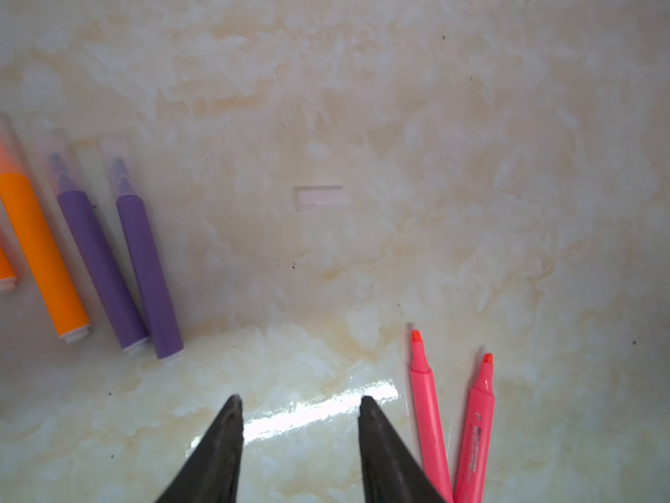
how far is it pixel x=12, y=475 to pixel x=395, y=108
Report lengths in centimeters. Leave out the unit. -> 33.3
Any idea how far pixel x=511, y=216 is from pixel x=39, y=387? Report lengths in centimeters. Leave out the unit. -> 34.8
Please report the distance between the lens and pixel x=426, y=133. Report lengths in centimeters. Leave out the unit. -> 23.4
